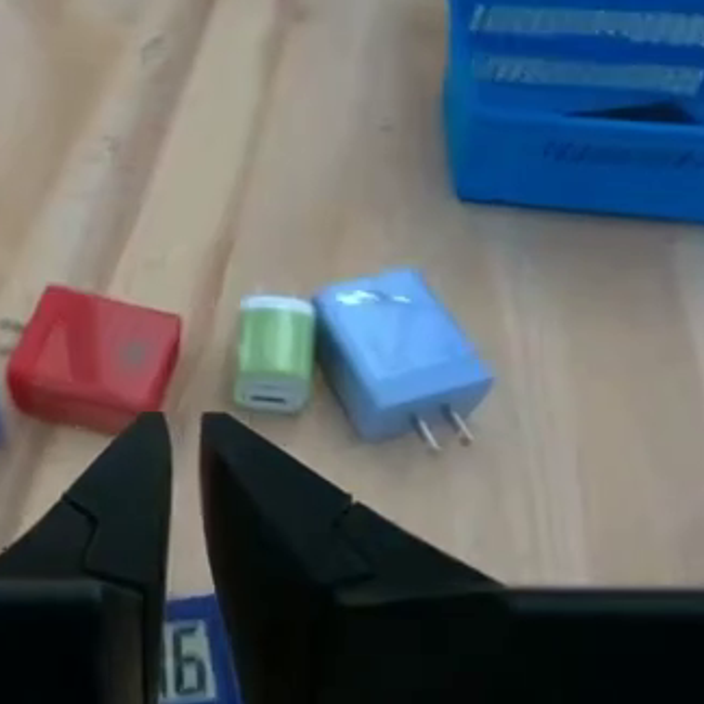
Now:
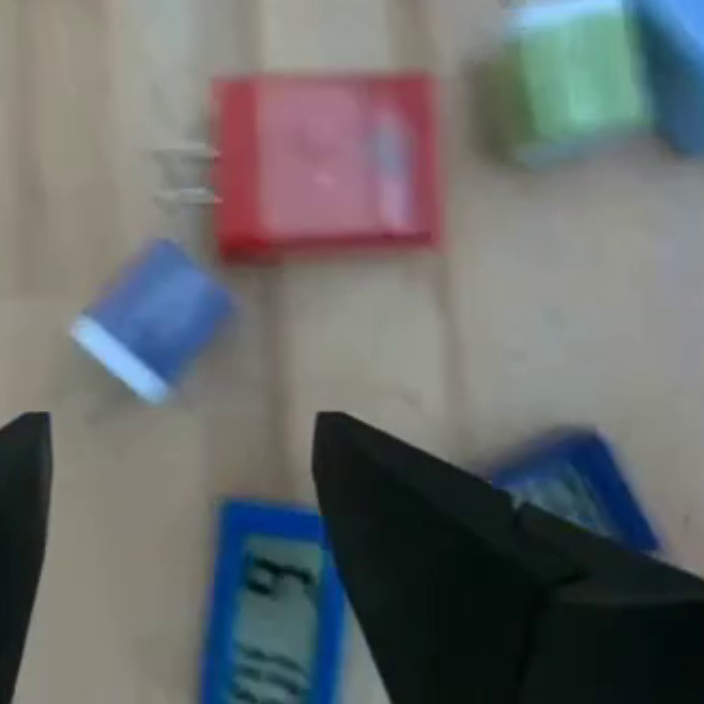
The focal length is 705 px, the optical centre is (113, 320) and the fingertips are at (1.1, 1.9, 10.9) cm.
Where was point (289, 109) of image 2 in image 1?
[84, 310]
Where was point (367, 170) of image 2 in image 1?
[119, 359]
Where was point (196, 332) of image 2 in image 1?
out of view
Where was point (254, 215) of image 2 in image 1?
[32, 364]
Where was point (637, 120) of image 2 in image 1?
[301, 375]
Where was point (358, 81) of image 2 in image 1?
[136, 308]
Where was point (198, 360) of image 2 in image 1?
out of view
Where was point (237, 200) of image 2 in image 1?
[25, 351]
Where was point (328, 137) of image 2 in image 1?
[101, 332]
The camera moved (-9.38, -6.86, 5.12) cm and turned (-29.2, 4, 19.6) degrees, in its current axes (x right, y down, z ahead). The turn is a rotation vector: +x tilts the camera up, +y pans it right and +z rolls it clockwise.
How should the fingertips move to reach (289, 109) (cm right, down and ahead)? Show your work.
In image 1: (84, 310)
Lens distortion: small
With the camera's turn undone = (84, 310) rotated by (29.2, -4, -19.6) degrees = (-44, -58)
Disparity in x = -44 - 289 = -333 px
Pixels from centre = -44 - 113 = -157 px
Depth = (focal length · move right - pixels from centre · move ahead) / disparity = (705 · (-9.38) - (-157) · 5.12) / (-333) = (-6612.9 - (-803.84)) / (-333) = -5809.06 / (-333) = 17.4 cm
Right of the camera = (x - centre x) · depth / focal length = (289 - 113) · 17.4 / 705 = 4.3 cm
Down from the camera = (y - centre y) · depth / focal length = (109 - 320) · 17.4 / 705 = -5.2 cm
Offset = (right, down, depth) - fingertips = (4.3, -5.2, 17.4) - (1.1, 1.9, 10.9) = (3.2, -7.1, 6.5) cm
Is that point where the fingertips would close? no
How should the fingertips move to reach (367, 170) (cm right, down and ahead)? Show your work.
In image 1: (119, 359)
Lens distortion: small
With the camera's turn undone = (119, 359) rotated by (29.2, -4, -19.6) degrees = (15, -13)
Disparity in x = 15 - 367 = -352 px
Pixels from centre = 15 - 113 = -98 px
Depth = (focal length · move right - pixels from centre · move ahead) / disparity = (705 · (-9.38) - (-98) · 5.12) / (-352) = (-6612.9 - (-501.76)) / (-352) = -6111.14 / (-352) = 17.4 cm
Right of the camera = (x - centre x) · depth / focal length = (367 - 113) · 17.4 / 705 = 6.3 cm
Down from the camera = (y - centre y) · depth / focal length = (170 - 320) · 17.4 / 705 = -3.7 cm
Offset = (right, down, depth) - fingertips = (6.3, -3.7, 17.4) - (1.1, 1.9, 10.9) = (5.2, -5.6, 6.5) cm
Is that point where the fingertips would close? no
